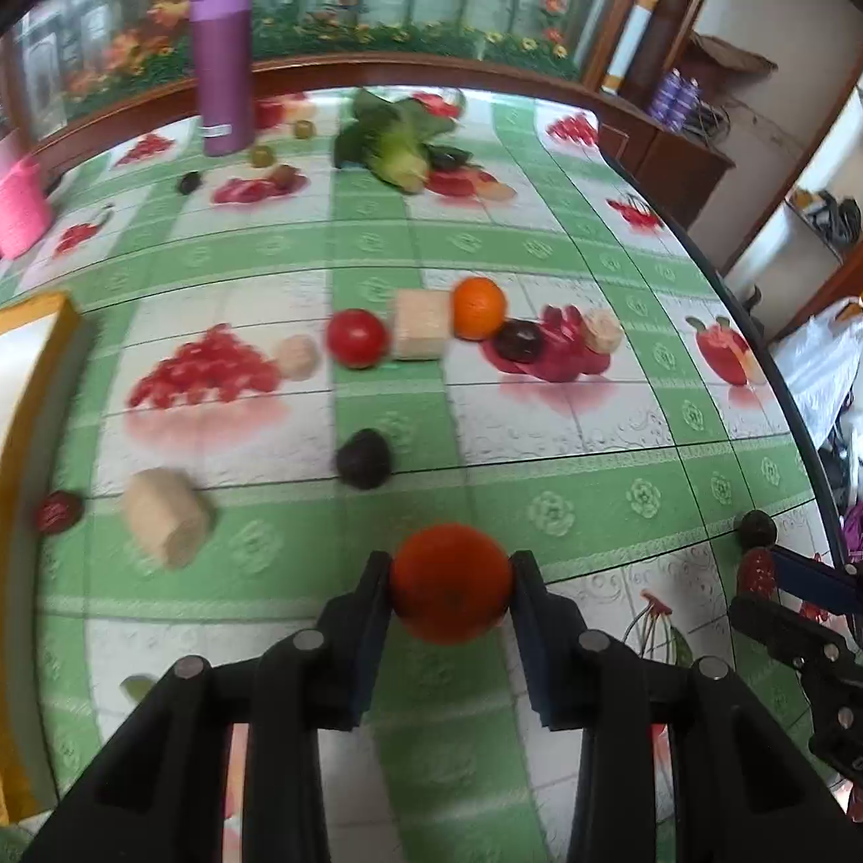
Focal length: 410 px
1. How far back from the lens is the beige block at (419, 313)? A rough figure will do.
0.18 metres
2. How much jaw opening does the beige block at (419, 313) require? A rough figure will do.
0.03 metres
